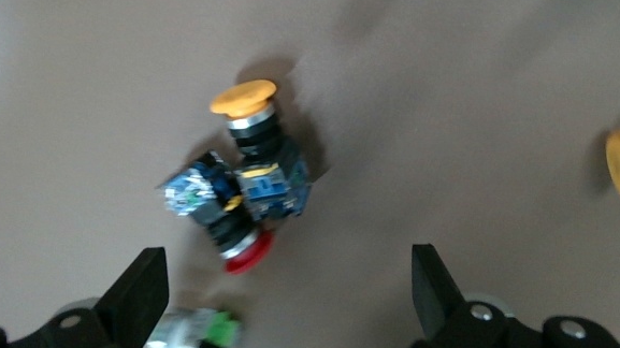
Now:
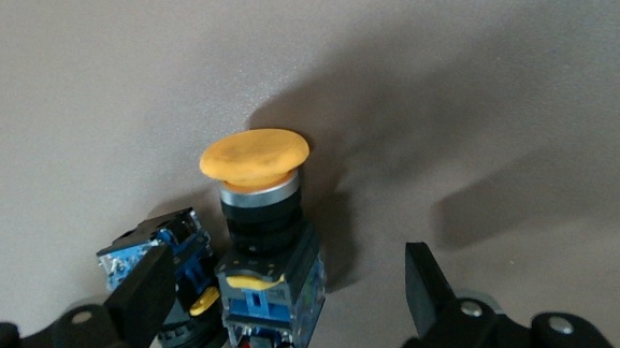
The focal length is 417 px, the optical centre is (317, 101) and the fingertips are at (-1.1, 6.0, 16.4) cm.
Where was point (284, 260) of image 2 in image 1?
[275, 156]
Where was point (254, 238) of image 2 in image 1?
[253, 146]
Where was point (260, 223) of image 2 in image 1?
[255, 136]
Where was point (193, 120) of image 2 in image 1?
[200, 88]
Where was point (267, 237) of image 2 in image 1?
[261, 144]
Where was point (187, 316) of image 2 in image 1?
[224, 212]
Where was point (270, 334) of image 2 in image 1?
[277, 205]
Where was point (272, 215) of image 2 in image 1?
[261, 129]
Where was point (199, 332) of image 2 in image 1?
[234, 222]
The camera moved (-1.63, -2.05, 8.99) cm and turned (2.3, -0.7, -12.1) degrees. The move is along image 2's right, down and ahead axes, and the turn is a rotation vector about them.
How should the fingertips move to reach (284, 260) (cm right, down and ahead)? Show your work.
In image 1: (275, 156)
Lens distortion: small
With the camera's turn undone = (275, 156) rotated by (-2.3, 0.7, 12.1) degrees = (267, 163)
Parallax in y = 163 - 260 = -97 px
Pixels from centre = 163 - 101 = 62 px
Depth = (focal length * move down - pixels from centre * move ahead) / parallax = (417 * (-2.05) - 62 * 8.99) / (-97) = (-854.85 - 557.38) / (-97) = -1412.23 / (-97) = 14.6 cm
Right of the camera = (x - centre x) * depth / focal length = (284 - 317) * 14.6 / 417 = -1.2 cm
Down from the camera = (y - centre y) * depth / focal length = (260 - 101) * 14.6 / 417 = 5.6 cm
From the fingertips = (right, down, depth) - fingertips = (-1.2, 5.6, 14.6) - (-1.1, 6.0, 16.4) = (-0.1, -0.4, -1.8) cm
Would the fingertips close on that exact spot? yes
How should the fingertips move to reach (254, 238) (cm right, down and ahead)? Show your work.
In image 1: (253, 146)
Lens distortion: small
With the camera's turn undone = (253, 146) rotated by (-2.3, 0.7, 12.1) degrees = (248, 149)
Parallax in y = 149 - 238 = -89 px
Pixels from centre = 149 - 101 = 48 px
Depth = (focal length * move down - pixels from centre * move ahead) / parallax = (417 * (-2.05) - 48 * 8.99) / (-89) = (-854.85 - 431.52) / (-89) = -1286.37 / (-89) = 14.5 cm
Right of the camera = (x - centre x) * depth / focal length = (254 - 317) * 14.5 / 417 = -2.2 cm
Down from the camera = (y - centre y) * depth / focal length = (238 - 101) * 14.5 / 417 = 4.8 cm
From the fingertips = (right, down, depth) - fingertips = (-2.2, 4.8, 14.5) - (-1.1, 6.0, 16.4) = (-1.1, -1.2, -1.9) cm
Would the fingertips close on that exact spot? maybe
